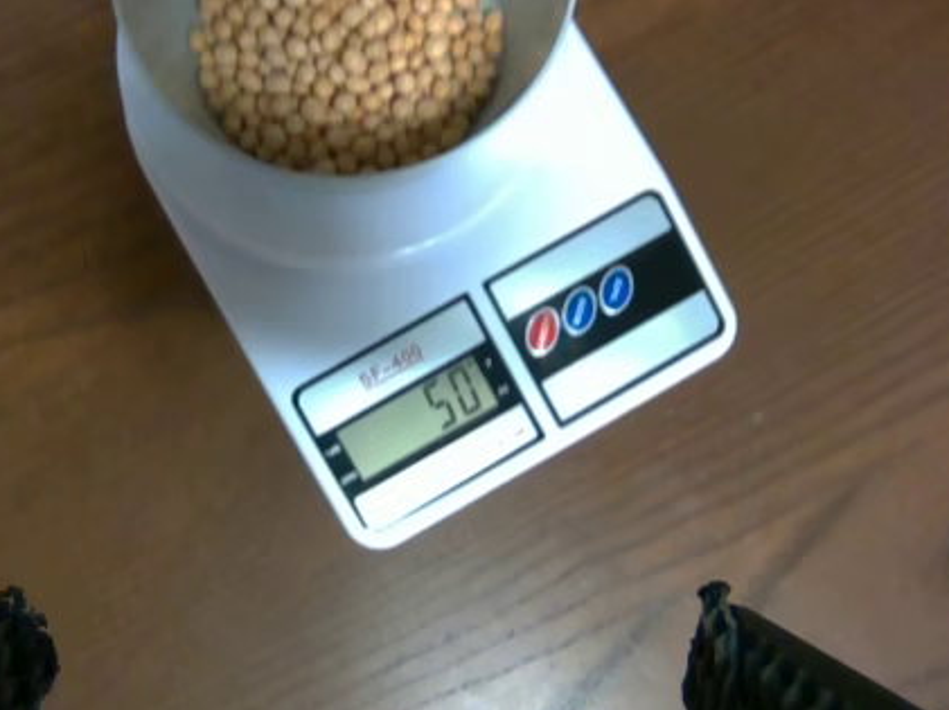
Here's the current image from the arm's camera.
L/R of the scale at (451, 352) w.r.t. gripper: right
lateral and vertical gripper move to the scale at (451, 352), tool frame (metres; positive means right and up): 0.026, -0.025
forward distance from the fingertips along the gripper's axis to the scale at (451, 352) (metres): 0.153
